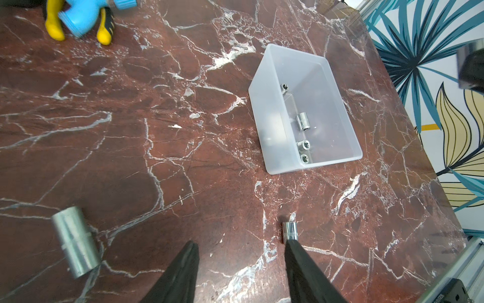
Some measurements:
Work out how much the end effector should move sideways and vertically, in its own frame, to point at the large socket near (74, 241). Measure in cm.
The in-plane displacement from the gripper axis to the large socket near (74, 241) amounts to 12.6 cm left and 2.6 cm down.
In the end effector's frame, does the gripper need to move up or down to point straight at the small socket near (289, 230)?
For pointing at the small socket near (289, 230), the required vertical shift in the end effector's frame is down.
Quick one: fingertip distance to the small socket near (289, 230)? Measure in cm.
Distance from the fingertips to the small socket near (289, 230): 13.1 cm.
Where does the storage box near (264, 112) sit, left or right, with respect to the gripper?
With respect to the fingers, the storage box near (264, 112) is located on the right.
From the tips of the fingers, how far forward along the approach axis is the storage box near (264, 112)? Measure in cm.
Measured along the approach axis, the fingertips are short of the storage box near (264, 112) by 15.8 cm.
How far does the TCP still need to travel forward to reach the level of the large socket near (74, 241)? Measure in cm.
Depth-wise, along the approach, the large socket near (74, 241) lies in front of the fingers by 2.3 cm.
